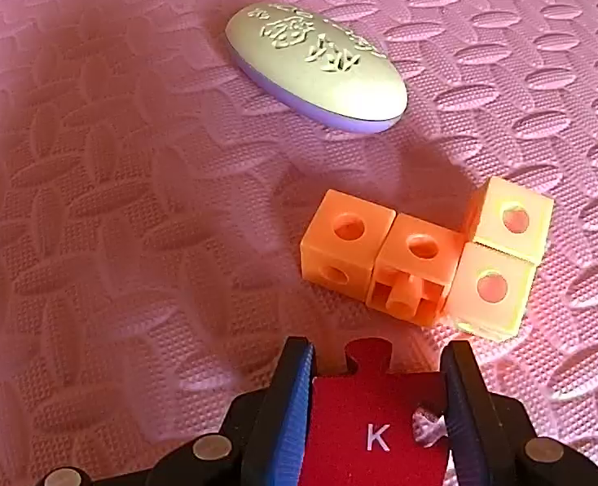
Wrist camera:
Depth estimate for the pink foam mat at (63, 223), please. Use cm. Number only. 15.4
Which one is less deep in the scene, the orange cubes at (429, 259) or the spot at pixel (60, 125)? orange cubes at (429, 259)
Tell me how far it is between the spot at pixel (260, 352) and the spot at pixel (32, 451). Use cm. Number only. 7.3
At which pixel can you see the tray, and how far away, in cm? no tray visible
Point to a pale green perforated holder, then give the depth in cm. no pale green perforated holder in this image
